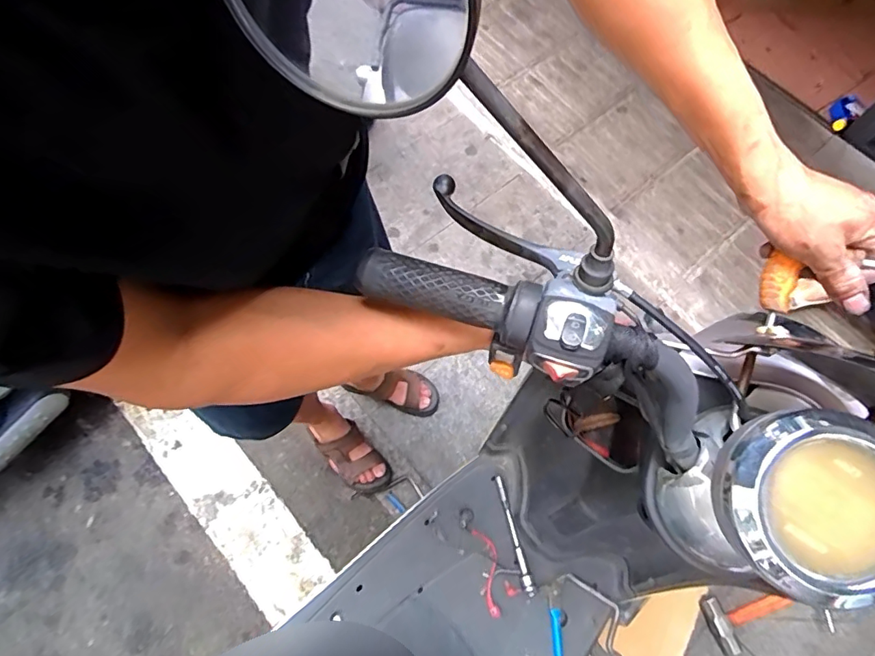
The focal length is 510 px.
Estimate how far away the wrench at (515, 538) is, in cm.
91.7
